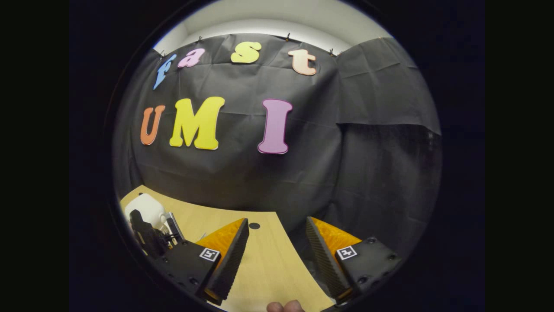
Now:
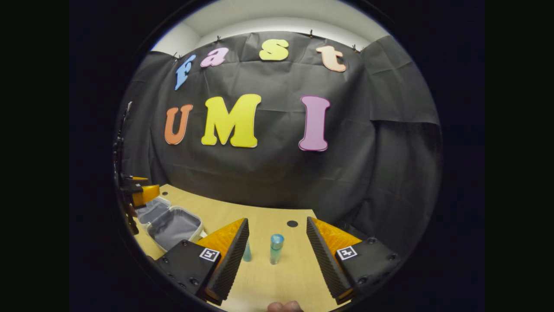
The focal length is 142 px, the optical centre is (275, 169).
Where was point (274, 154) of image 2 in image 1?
[234, 157]
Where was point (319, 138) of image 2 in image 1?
[279, 141]
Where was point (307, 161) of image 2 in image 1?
[267, 164]
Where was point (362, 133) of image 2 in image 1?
[327, 136]
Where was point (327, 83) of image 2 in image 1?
[292, 86]
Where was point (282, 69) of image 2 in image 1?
[249, 71]
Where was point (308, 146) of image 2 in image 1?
[267, 149]
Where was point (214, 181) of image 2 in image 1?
[178, 183]
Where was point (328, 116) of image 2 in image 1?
[290, 119]
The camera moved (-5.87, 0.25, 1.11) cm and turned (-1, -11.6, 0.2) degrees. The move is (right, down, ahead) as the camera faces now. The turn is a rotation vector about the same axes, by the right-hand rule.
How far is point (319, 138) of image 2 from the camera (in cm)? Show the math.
Same point in image 1: (279, 141)
Lens distortion: too large to triangulate
Depth by eye ≈ 71.7 cm
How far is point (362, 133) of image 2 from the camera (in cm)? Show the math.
Same point in image 1: (327, 136)
Lens distortion: too large to triangulate
Depth by eye ≈ 72.9 cm
